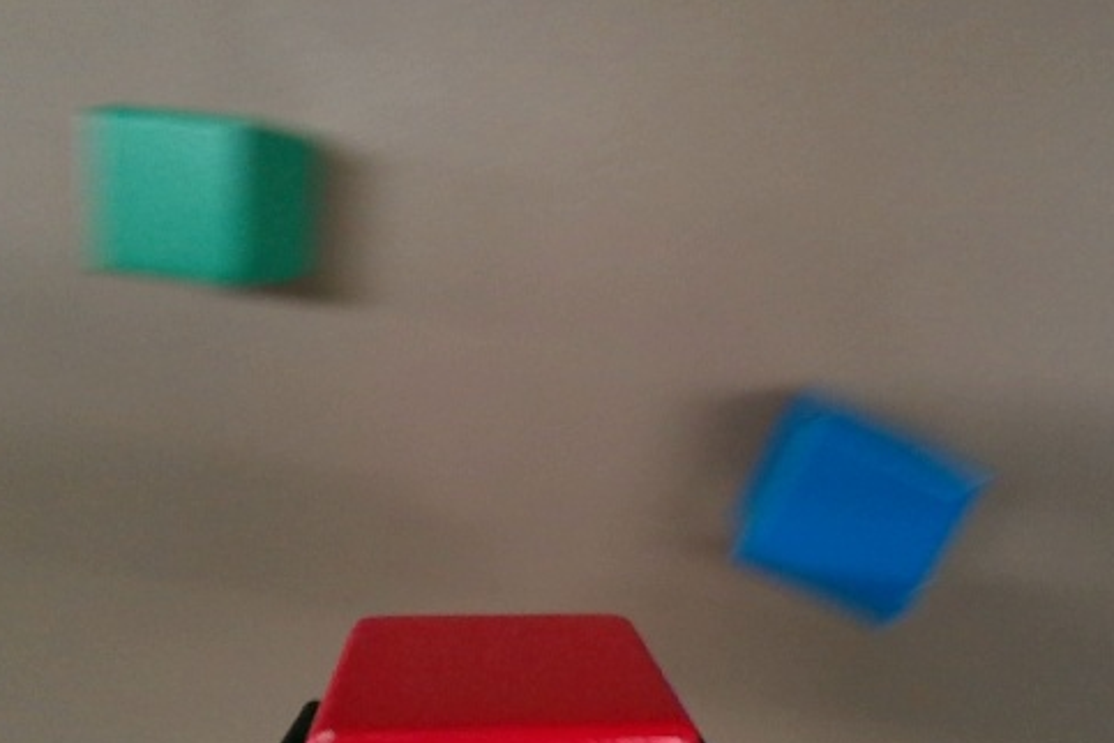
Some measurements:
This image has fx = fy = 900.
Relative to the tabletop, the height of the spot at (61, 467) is 0.0 cm.
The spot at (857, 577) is 5.0 cm above the tabletop.
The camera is 30.1 cm above the tabletop.
